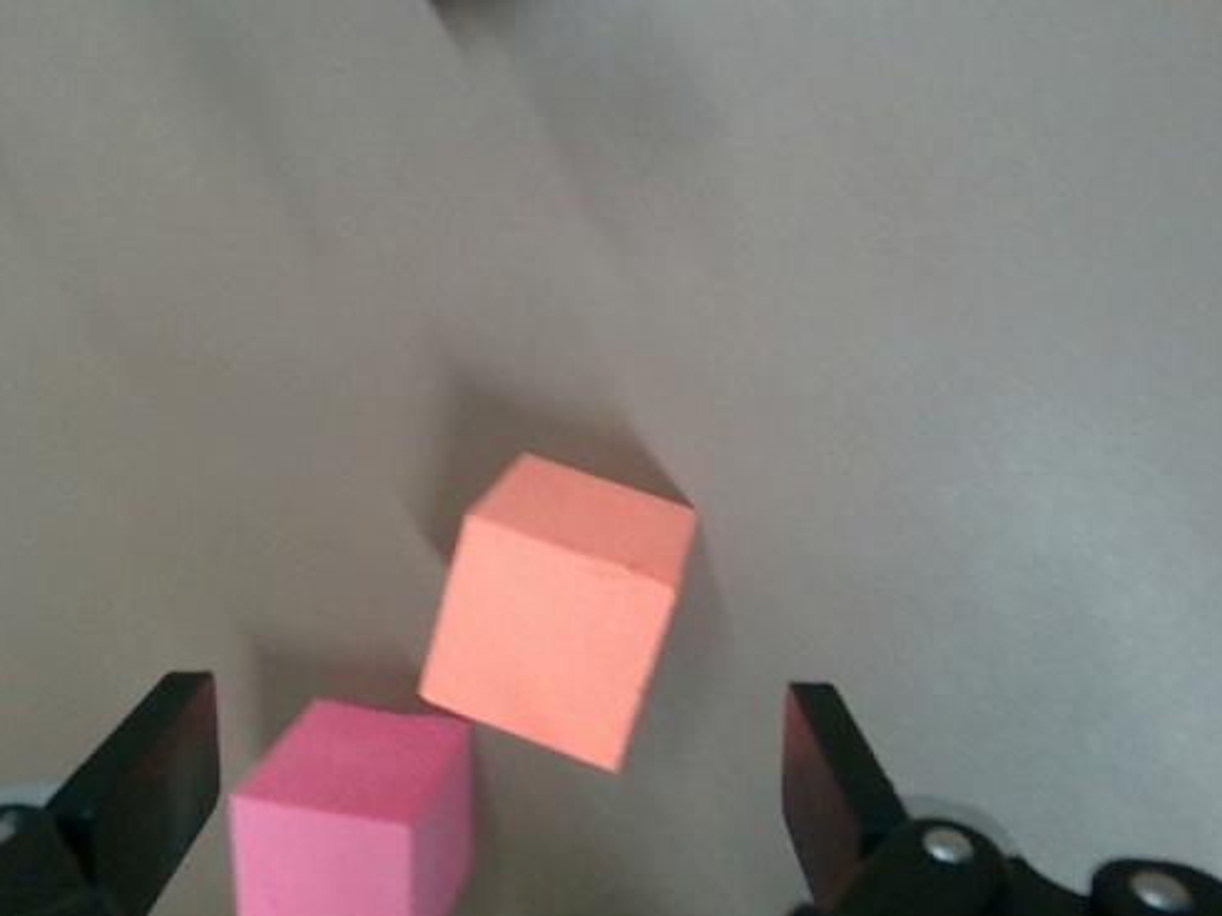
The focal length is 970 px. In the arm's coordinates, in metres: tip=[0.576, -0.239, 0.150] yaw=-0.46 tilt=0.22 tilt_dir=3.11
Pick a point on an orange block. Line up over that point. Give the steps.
Orange block: pixel (561, 606)
Spot straight below the gripper: (610, 509)
Gap right in the picture ≈ -0.010 m
Gap up in the picture ≈ -0.020 m
Picture right, in the arm's axes = (cos(yaw), sin(yaw)) = (cos(-0.46), sin(-0.46)) = (0.896, -0.444)
Picture up, in the arm's axes = (-sin(yaw), cos(yaw)) = (0.444, 0.896)
Move = gap right * picture right + gap up * picture up = -0.010 * (0.896, -0.444) + (-0.020) * (0.444, 0.896) = (-0.018, -0.013) m
Goal = tip + move = (0.576, -0.239) + (-0.018, -0.013) = (0.558, -0.252) m
Length of the move = sqrt((-0.018)^2 + (-0.013)^2) = 0.022 m
Lined up before the move (within 0.02 m)? 0.022 >= 0.02, so no
